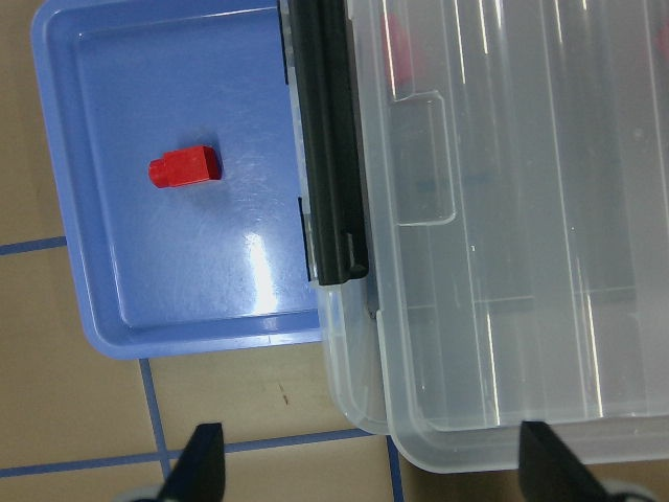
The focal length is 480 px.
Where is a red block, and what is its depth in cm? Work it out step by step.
Pixel: (193, 164)
Opposite edges: (148, 173), (216, 161)
Size in pixels = √((216 - 148)² + (173 - 161)²) = 69 px
Actual size ≈ 6.1 cm
Depth = focal length × actual size / size in pixels = 480 × 6.1 / 69 = 42.4 cm
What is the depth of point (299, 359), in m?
0.486
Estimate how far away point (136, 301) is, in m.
0.483
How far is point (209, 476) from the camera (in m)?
0.128
